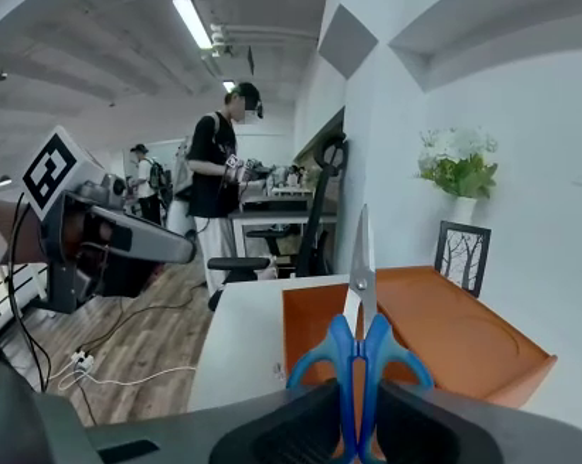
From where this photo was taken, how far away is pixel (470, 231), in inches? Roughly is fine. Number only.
14

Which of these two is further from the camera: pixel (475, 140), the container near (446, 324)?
pixel (475, 140)

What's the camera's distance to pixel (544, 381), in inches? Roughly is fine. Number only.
4

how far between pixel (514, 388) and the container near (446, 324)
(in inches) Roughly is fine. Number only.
4

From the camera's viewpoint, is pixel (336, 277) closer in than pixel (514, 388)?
No.

